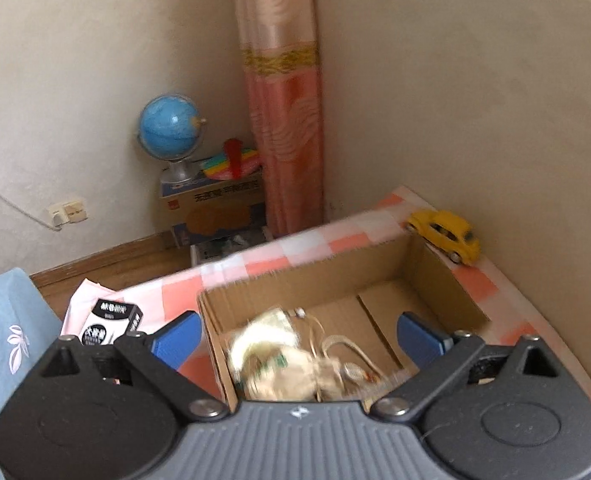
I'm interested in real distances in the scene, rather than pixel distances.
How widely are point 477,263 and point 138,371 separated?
409 mm

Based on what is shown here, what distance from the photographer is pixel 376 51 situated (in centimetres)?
47.2

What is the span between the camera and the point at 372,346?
0.295 metres

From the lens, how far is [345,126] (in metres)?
0.676

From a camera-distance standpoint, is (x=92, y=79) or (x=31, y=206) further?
(x=31, y=206)

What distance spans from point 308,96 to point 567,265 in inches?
26.09

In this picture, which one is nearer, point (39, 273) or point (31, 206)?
point (31, 206)

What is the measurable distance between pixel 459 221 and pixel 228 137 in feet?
3.090

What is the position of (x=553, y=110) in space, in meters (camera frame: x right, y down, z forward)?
(0.261, -0.133, 0.220)

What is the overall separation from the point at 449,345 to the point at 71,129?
121.0 cm

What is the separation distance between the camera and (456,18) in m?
0.288

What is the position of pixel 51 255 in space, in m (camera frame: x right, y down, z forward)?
(-1.063, 0.067, 1.077)

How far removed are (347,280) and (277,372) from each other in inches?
4.97

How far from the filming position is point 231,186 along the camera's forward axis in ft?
3.146

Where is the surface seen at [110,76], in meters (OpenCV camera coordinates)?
(-0.616, -0.542, 0.820)

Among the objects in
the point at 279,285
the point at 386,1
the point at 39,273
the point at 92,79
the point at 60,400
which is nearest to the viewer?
the point at 60,400

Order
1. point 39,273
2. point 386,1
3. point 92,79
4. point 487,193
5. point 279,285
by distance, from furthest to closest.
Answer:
point 39,273, point 92,79, point 386,1, point 487,193, point 279,285

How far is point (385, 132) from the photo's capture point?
0.539 meters

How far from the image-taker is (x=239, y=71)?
0.981 metres

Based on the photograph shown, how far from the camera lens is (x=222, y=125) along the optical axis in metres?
1.079

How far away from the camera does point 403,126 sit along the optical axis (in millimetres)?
486

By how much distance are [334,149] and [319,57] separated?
237 mm

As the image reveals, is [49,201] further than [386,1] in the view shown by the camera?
Yes
